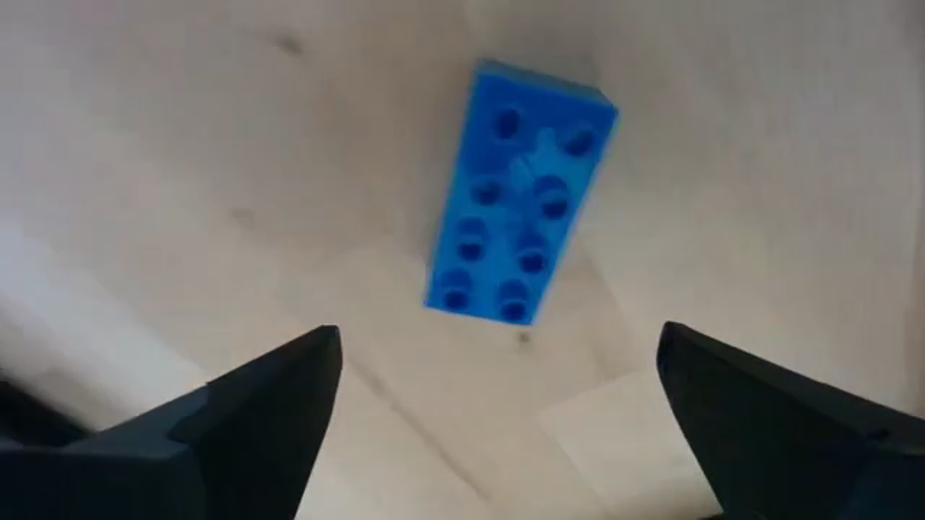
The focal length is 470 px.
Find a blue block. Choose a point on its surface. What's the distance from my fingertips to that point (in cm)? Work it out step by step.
Where the fingertips would meet: pixel (509, 346), depth ≈ 11.0 cm
Blue block: pixel (521, 188), depth ≈ 11.8 cm
Ahead = object depth - fingertip depth = 11.8 - 11.0 = 0.8 cm
Right of the fingertips ≈ 0.4 cm
Down from the fingertips ≈ -3.8 cm
Total distance = √(ahead² + right² + down²) = √(0.8² + 0.4² + (-3.8)²) = 3.9 cm
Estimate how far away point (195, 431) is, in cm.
5.9
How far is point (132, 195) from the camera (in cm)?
14.7
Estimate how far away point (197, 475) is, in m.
0.057
